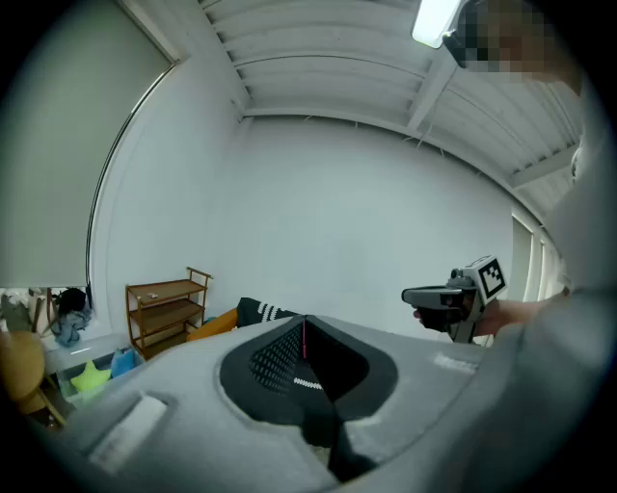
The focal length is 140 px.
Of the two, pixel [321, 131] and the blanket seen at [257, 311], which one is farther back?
Pixel [321, 131].
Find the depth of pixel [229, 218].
148 cm.
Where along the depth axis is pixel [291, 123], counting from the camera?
153 cm.
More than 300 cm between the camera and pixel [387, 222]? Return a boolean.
False
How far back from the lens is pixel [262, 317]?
127 cm.
